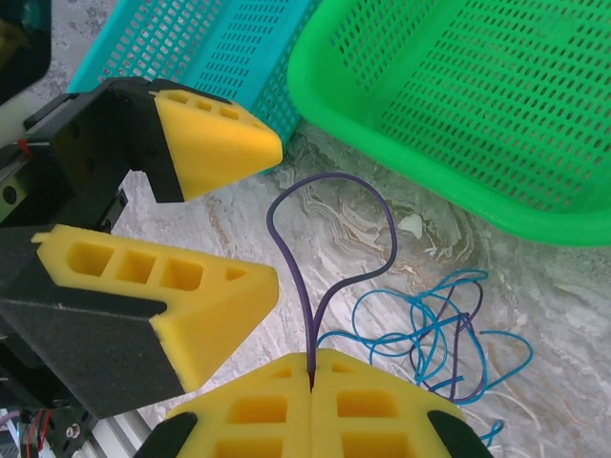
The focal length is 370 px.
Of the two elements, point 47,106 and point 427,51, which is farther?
point 427,51

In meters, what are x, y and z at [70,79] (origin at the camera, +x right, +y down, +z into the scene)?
(-0.377, -0.239, 0.589)

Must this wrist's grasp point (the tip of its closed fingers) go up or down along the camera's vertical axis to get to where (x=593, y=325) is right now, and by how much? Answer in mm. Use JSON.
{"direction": "down", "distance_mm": 27}

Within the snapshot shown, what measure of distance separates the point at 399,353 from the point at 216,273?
219 millimetres

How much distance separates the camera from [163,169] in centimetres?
19.2

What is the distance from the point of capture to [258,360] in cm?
33.0

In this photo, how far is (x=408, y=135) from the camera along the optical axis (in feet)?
1.087

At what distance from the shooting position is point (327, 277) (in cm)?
32.5

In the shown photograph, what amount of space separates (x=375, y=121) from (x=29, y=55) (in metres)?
0.276

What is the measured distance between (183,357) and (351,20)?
292 mm

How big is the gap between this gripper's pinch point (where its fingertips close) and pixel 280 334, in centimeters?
24.3

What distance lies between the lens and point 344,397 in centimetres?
7.0

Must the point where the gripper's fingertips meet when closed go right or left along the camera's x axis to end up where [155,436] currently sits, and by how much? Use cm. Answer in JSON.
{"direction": "left", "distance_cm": 2.5}

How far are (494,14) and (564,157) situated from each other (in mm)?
152

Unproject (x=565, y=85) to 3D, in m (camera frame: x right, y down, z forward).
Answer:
(0.199, -0.111, 0.284)

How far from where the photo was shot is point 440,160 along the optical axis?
31.0 centimetres

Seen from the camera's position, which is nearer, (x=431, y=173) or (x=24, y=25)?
(x=24, y=25)

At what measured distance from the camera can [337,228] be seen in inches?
13.22

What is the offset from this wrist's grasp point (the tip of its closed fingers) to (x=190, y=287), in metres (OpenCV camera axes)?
(-0.034, -0.019, 0.013)

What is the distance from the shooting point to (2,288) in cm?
8.1

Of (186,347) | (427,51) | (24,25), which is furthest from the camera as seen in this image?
(427,51)

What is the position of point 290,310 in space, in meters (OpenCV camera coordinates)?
(-0.014, 0.072, 0.331)

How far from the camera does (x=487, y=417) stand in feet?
0.811

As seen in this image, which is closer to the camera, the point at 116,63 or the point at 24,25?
the point at 24,25

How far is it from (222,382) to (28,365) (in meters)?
0.249

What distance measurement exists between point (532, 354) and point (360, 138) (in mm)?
184

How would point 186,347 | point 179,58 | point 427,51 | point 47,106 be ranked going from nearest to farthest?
1. point 186,347
2. point 47,106
3. point 427,51
4. point 179,58
